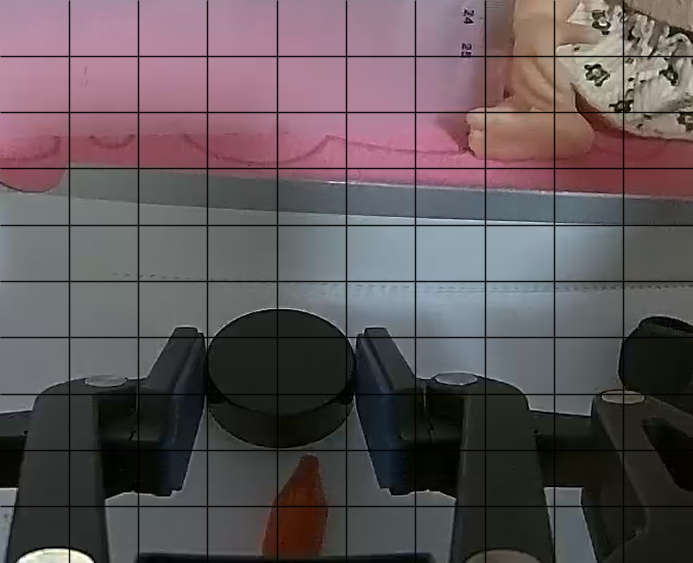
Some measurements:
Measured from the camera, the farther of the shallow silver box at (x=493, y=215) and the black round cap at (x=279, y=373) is the shallow silver box.
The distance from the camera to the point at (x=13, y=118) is 23.1 cm.
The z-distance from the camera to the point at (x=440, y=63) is 26.2 cm.
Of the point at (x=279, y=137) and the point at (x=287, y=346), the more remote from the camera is the point at (x=279, y=137).
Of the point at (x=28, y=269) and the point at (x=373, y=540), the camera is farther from the point at (x=28, y=269).
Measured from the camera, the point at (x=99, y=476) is 7.9 cm away.
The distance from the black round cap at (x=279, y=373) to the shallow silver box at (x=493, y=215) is 7.5 cm.
